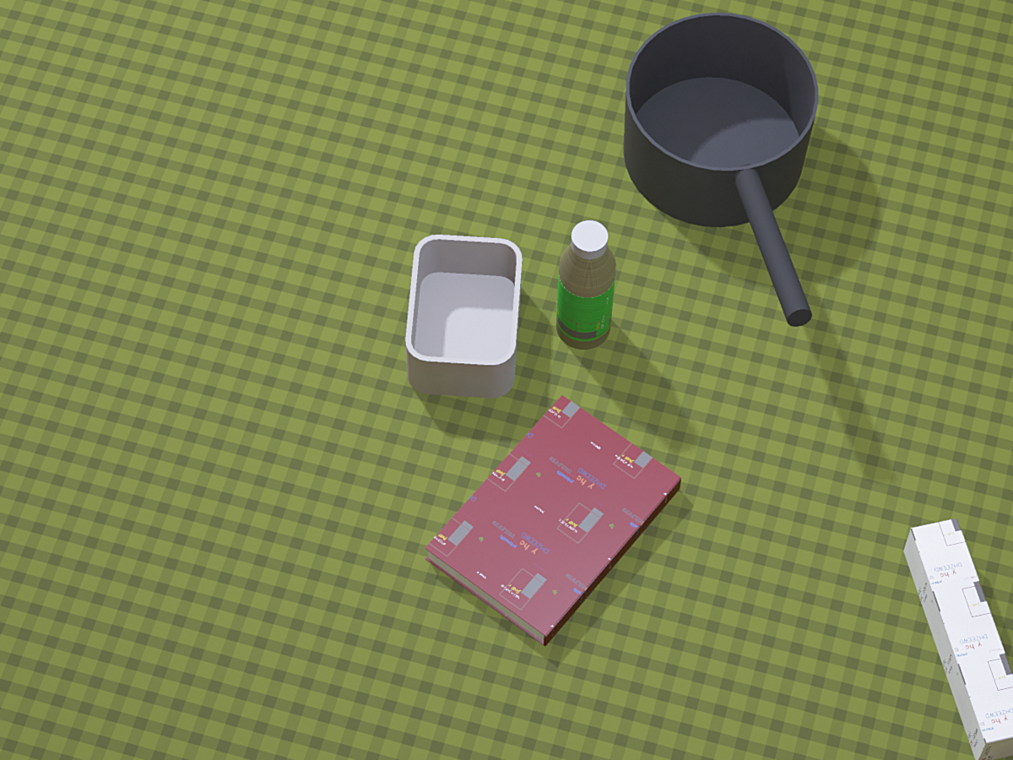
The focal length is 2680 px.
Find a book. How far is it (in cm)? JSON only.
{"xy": [553, 519], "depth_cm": 223.2}
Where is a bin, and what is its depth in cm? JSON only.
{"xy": [463, 316], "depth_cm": 234.9}
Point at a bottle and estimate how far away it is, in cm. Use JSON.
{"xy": [586, 288], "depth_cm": 224.7}
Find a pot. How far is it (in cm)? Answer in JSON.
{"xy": [723, 131], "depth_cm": 244.6}
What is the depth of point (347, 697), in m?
2.17
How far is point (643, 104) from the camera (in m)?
2.46
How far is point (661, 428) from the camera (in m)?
2.30
